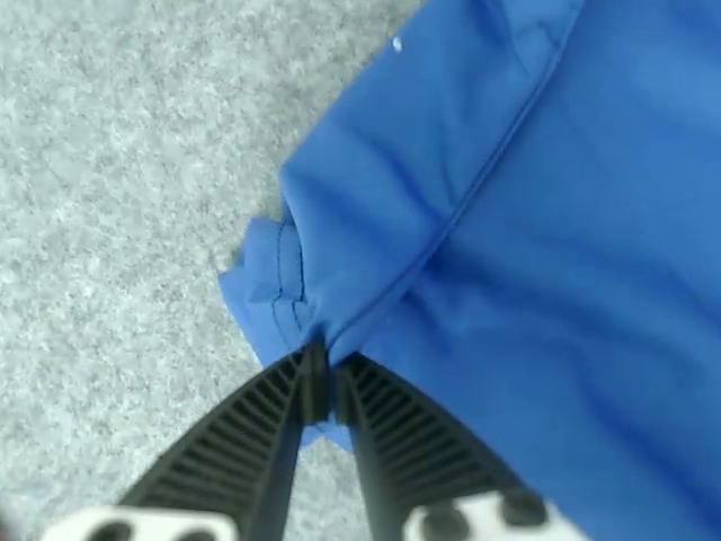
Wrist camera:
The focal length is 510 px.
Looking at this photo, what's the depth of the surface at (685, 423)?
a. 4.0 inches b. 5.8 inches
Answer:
b
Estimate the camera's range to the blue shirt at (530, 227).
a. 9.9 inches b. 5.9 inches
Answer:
b
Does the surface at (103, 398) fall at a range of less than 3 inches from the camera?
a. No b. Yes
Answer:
a
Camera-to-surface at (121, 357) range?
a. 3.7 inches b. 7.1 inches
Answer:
b
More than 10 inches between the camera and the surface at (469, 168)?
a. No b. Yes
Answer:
a
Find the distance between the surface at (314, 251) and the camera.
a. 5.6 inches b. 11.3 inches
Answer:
a
